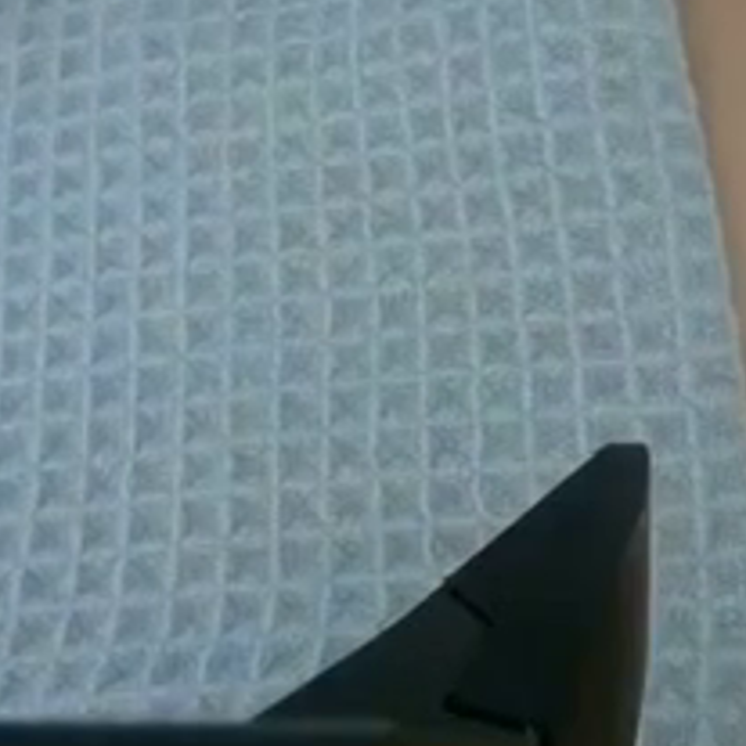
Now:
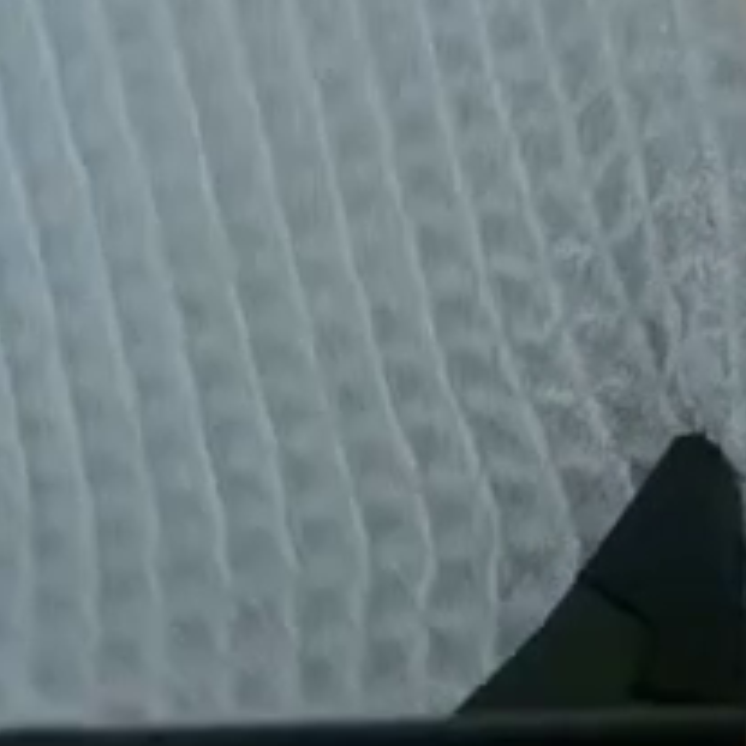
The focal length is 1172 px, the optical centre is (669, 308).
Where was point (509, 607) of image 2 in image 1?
hidden
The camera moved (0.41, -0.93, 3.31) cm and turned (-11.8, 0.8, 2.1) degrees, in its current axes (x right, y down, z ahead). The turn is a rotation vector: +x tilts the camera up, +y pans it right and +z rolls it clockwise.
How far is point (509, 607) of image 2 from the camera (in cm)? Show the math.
Same point in image 1: hidden, so can't triangulate
Depth by eye ≈ 12.6 cm
